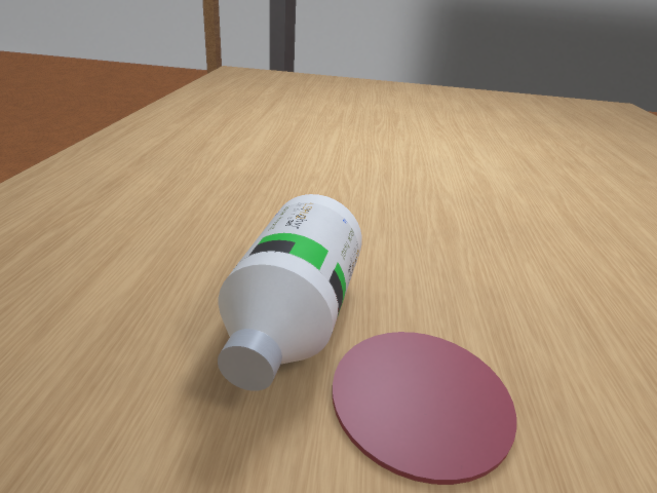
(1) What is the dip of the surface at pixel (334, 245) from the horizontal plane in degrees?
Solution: 42
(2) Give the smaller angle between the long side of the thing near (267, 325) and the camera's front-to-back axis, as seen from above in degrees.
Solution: 11
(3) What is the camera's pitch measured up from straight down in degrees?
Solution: 59
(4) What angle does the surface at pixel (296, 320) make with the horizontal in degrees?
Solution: 61
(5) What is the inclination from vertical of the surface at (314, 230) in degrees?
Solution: 74
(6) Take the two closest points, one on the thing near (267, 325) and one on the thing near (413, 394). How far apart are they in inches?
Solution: 0.6
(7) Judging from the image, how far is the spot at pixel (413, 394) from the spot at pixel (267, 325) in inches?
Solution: 3.8
